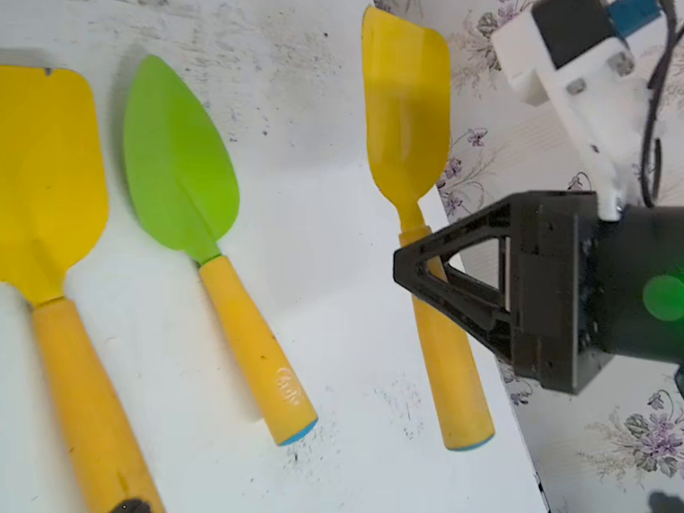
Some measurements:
closer: the spot at pixel [284, 271] or the spot at pixel [81, 231] = spot at pixel [81, 231]
closer: the spot at pixel [253, 108] or the spot at pixel [447, 328] = spot at pixel [447, 328]
closer: the spot at pixel [321, 338] or the spot at pixel [135, 170] = spot at pixel [135, 170]
the spot at pixel [112, 300] z distance from camera (millimetres) = 291
